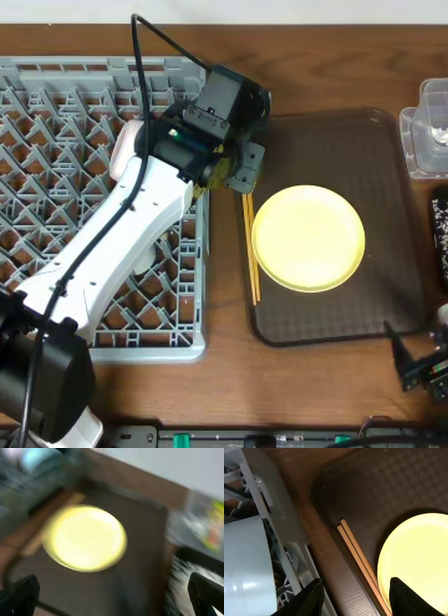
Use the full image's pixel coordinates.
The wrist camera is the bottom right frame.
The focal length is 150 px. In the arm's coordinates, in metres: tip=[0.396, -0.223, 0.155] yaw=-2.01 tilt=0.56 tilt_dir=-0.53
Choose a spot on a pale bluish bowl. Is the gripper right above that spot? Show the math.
Pale bluish bowl: at (235, 570)
Where the gripper would land: (347, 562)
Error right in the image ≈ -0.098 m
Error up in the image ≈ 0.004 m
Image right, in the arm's axes = (cos(yaw), sin(yaw)) = (cos(-2.01), sin(-2.01)) = (-0.425, -0.905)
Image up, in the arm's axes = (-sin(yaw), cos(yaw)) = (0.905, -0.425)
Move = error right × image right + error up × image up = -0.098 × (-0.425, -0.905) + 0.004 × (0.905, -0.425) = (0.045, 0.087) m
Goal = tip + move = (0.396, -0.223) + (0.045, 0.087) = (0.441, -0.136) m
Distance to move = √(0.045² + 0.087²) = 0.098 m
Lined up (within 0.02 m)? 0.098 ≥ 0.02, so no
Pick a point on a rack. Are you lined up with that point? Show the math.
Rack: at (273, 508)
Where the gripper would land: (347, 562)
Error right in the image ≈ -0.088 m
Error up in the image ≈ 0.068 m
Image right, in the arm's axes = (cos(yaw), sin(yaw)) = (cos(-2.01), sin(-2.01)) = (-0.425, -0.905)
Image up, in the arm's axes = (-sin(yaw), cos(yaw)) = (0.905, -0.425)
Move = error right × image right + error up × image up = -0.088 × (-0.425, -0.905) + 0.068 × (0.905, -0.425) = (0.099, 0.051) m
Goal = tip + move = (0.396, -0.223) + (0.099, 0.051) = (0.495, -0.172) m
Distance to move = √(0.099² + 0.051²) = 0.111 m
Lined up (within 0.02 m)? 0.111 ≥ 0.02, so no
